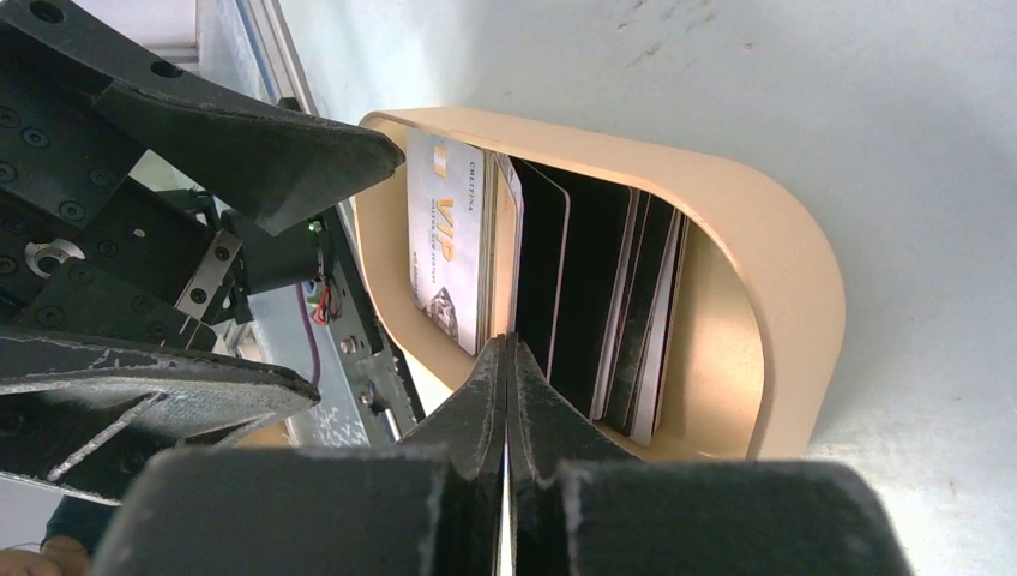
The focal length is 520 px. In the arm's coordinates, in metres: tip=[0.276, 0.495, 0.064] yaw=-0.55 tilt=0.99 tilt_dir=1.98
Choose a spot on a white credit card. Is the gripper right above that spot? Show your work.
White credit card: at (443, 161)
Going straight down, the gripper lands at: (586, 316)
Offset right in the image ~ -0.065 m
Offset up in the image ~ 0.042 m
Image right, in the arm's axes = (cos(yaw), sin(yaw)) = (cos(-0.55), sin(-0.55)) = (0.853, -0.523)
Image up, in the arm's axes = (-sin(yaw), cos(yaw)) = (0.523, 0.853)
Move = offset right * image right + offset up * image up = -0.065 * (0.853, -0.523) + 0.042 * (0.523, 0.853) = (-0.033, 0.070) m
New position = tip + move = (0.276, 0.495) + (-0.033, 0.070) = (0.243, 0.565) m
Distance to move = sqrt((-0.033)**2 + 0.070**2) = 0.077 m
Lined up (within 0.02 m)? 0.077 >= 0.02, so no
